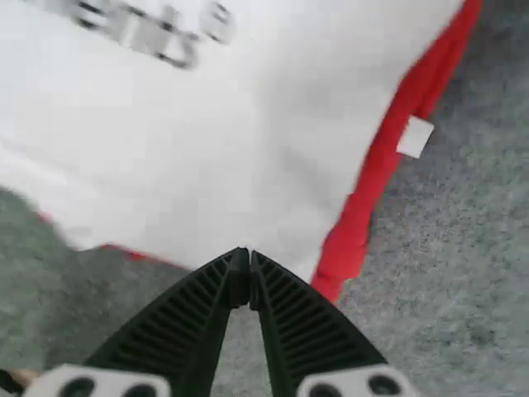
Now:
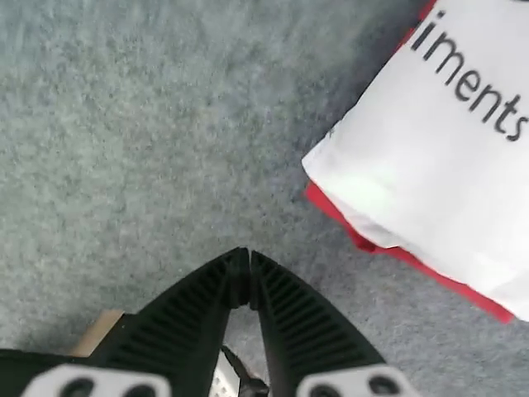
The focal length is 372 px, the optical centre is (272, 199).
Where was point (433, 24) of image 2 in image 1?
out of view
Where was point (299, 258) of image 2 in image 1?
[107, 279]
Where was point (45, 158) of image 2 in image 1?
out of view
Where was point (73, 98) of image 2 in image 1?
out of view
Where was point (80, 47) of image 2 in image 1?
out of view
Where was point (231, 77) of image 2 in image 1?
out of view
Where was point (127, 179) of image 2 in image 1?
out of view
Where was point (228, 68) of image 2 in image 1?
out of view
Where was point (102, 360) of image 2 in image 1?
on the gripper
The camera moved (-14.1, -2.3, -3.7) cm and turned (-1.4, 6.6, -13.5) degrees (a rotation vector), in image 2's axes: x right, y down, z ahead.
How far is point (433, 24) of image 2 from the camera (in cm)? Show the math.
Match in image 1: out of view, so can't triangulate
Depth by eye ≈ 14.3 cm
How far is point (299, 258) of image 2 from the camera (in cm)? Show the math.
Match in image 1: (107, 279)
Lens distortion: small
With the camera's turn undone = (107, 279) rotated by (1.4, -6.6, 13.5) degrees = (39, 226)
Disparity in x = 39 − 299 = -260 px
Pixels from centre = 39 − 272 = -233 px
Depth = (focal length × move right − pixels from centre × move ahead) / disparity = (372 × (-14.1) − (-233) × (-3.7)) / (-260) = (-5245.2 − 862.1) / (-260) = -6107.3 / (-260) = 23.5 cm
